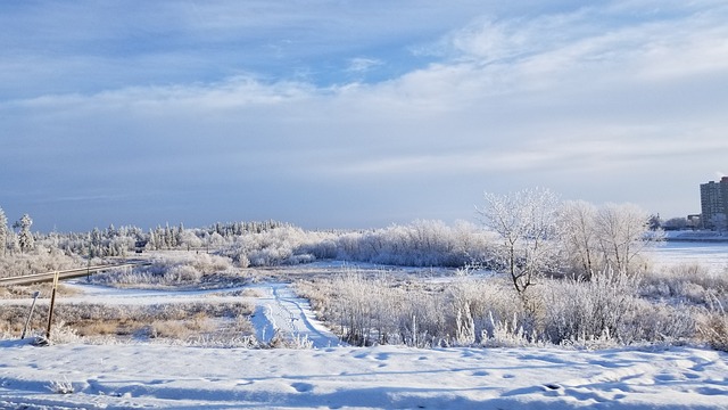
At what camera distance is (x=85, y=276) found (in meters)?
47.4

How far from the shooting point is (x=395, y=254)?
55750 mm

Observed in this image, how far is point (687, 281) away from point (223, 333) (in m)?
23.3

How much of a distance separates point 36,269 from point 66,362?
157 ft

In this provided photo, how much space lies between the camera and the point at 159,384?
6.82m

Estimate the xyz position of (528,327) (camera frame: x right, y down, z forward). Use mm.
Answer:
(3802, 2829, 13773)

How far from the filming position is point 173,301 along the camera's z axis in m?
27.2

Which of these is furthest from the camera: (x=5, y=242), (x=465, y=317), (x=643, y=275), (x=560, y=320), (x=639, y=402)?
(x=5, y=242)

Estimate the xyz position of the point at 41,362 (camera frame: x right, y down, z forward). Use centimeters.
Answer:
(-464, 227, 857)

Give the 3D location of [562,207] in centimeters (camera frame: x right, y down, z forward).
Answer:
(1275, 18, 3825)

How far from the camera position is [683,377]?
265 inches

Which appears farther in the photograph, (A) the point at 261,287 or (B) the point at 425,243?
(B) the point at 425,243

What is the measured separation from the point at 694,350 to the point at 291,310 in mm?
16539

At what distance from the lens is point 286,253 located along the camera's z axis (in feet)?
201

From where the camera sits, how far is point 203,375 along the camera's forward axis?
734cm

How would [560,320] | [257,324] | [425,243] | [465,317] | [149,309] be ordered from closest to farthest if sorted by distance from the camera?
[560,320]
[465,317]
[257,324]
[149,309]
[425,243]

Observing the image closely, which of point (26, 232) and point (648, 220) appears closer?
point (648, 220)

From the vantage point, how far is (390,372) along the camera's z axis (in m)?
7.14

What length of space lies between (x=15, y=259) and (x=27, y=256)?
2.29m

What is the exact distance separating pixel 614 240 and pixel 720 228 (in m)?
44.4

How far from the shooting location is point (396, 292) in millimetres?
20906

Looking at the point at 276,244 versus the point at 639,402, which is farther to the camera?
the point at 276,244

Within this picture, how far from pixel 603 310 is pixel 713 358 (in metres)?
4.17
